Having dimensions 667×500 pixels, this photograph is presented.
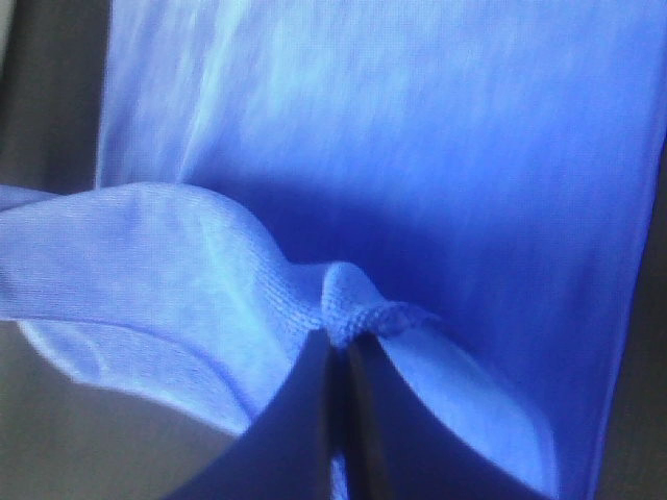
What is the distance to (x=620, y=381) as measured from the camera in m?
0.17

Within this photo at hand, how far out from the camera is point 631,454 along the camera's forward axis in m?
0.17

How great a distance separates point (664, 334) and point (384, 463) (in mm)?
140

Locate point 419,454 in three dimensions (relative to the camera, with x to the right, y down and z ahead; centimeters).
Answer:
(1.1, 3.0, 7.0)

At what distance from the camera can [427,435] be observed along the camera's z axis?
7.5 cm

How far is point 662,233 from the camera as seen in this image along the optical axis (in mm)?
165

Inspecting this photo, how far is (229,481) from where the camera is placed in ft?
0.21

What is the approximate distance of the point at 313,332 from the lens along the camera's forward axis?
114 millimetres

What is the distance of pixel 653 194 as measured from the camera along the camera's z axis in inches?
6.53

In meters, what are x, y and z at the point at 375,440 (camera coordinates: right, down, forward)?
(0.006, 0.029, 0.074)

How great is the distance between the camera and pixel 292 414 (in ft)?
0.27

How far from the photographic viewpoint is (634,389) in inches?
6.77

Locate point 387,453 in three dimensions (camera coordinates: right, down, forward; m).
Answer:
(0.007, 0.029, 0.070)
